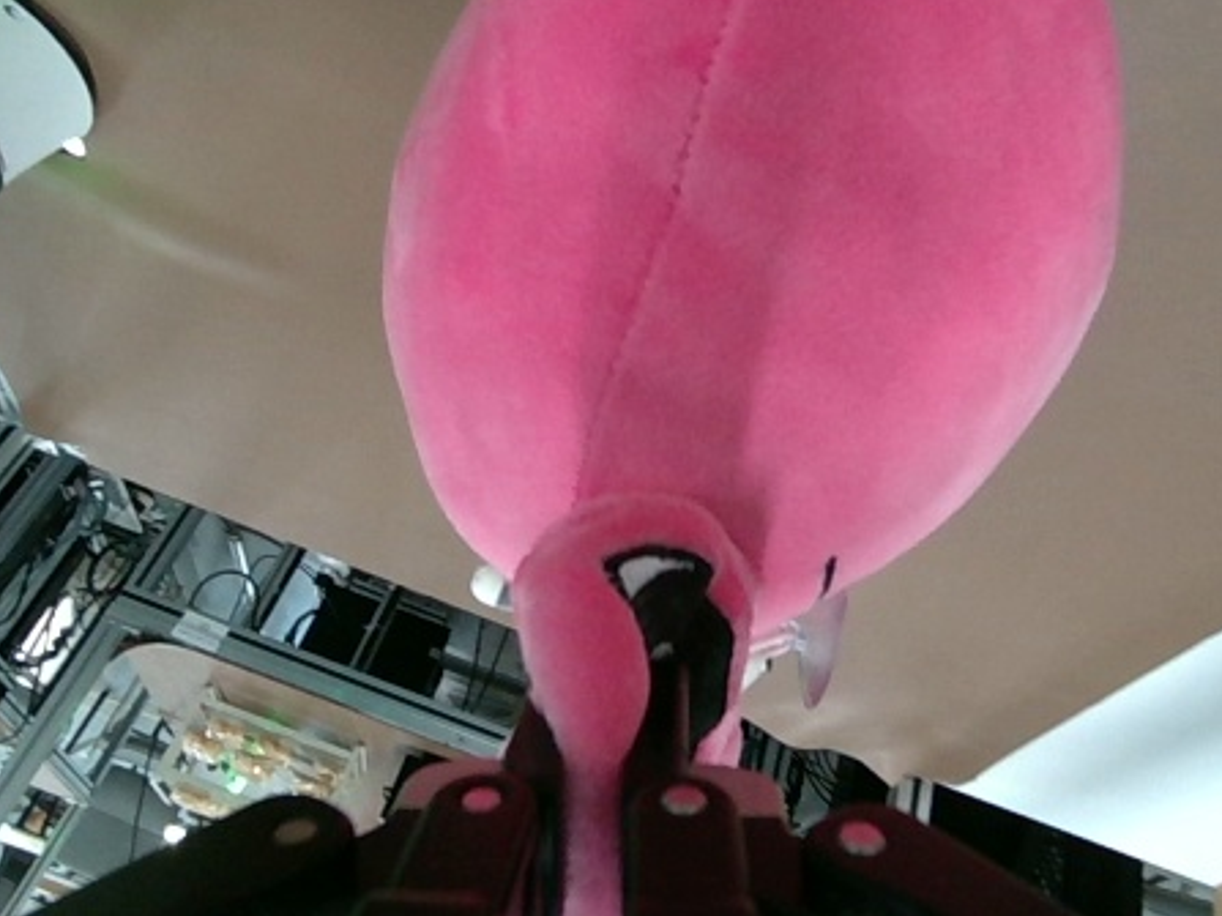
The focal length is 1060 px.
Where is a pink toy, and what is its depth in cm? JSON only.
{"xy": [755, 220], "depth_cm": 15.8}
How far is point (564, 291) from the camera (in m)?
0.158
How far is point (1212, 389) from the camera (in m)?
0.661
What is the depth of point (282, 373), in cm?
100.8
